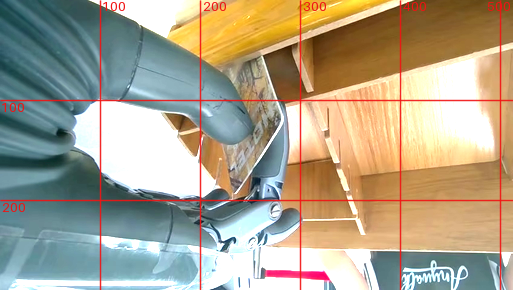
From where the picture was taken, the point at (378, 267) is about 80.6 centimeters away.
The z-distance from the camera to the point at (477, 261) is 72.4 centimeters.
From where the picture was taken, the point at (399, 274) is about 77.4 centimeters away.
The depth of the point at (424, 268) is 75.7 centimeters.
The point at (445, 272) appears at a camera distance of 73.7 centimeters.
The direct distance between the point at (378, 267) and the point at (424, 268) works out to 12.4 centimeters.
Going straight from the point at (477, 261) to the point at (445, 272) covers 9.0 centimeters.
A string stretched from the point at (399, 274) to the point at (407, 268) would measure 2.8 centimeters.
